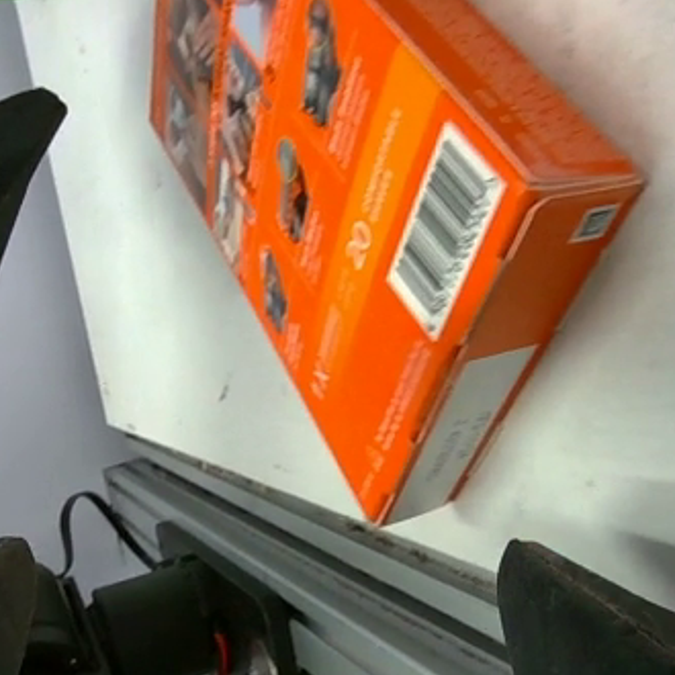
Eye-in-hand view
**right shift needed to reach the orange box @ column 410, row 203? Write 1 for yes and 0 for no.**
1

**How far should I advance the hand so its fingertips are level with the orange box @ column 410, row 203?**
0.046m

